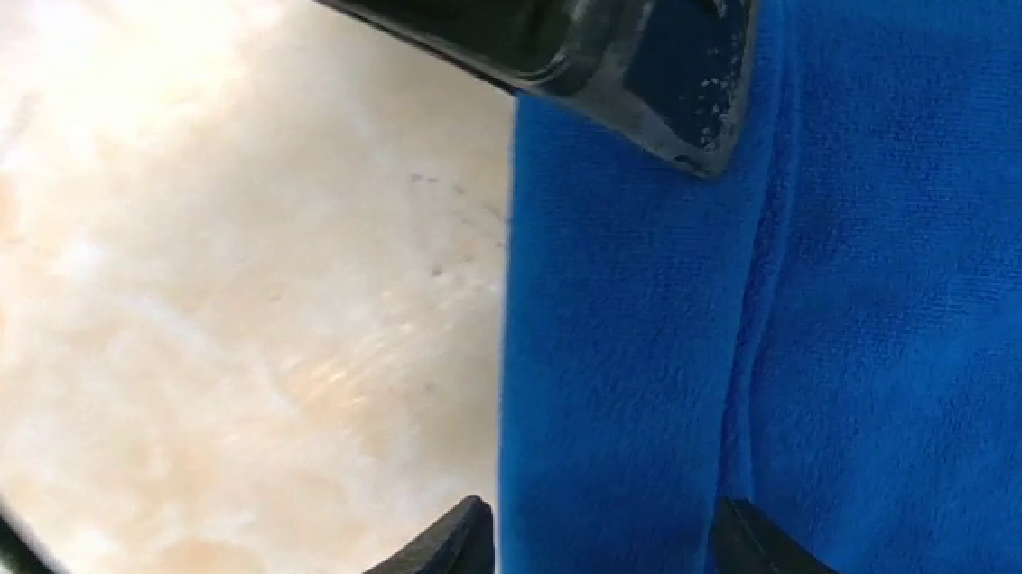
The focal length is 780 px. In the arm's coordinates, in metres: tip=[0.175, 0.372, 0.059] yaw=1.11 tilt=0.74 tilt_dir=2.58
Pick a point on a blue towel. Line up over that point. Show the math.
Blue towel: pixel (981, 336)
Where the gripper would land: (604, 498)
Offset right in the picture ≈ 0.086 m
Offset up in the picture ≈ 0.033 m
Picture right, in the arm's axes = (cos(yaw), sin(yaw)) = (cos(1.11), sin(1.11)) = (0.445, 0.896)
Picture up, in the arm's axes = (-sin(yaw), cos(yaw)) = (-0.896, 0.445)
Move = offset right × picture right + offset up × picture up = 0.086 × (0.445, 0.896) + 0.033 × (-0.896, 0.445) = (0.009, 0.092) m
Goal = tip + move = (0.175, 0.372) + (0.009, 0.092) = (0.184, 0.464) m
Length of the move = √(0.009² + 0.092²) = 0.092 m
Lined up before moving (within 0.02 m)? 0.092 ≥ 0.02, so no
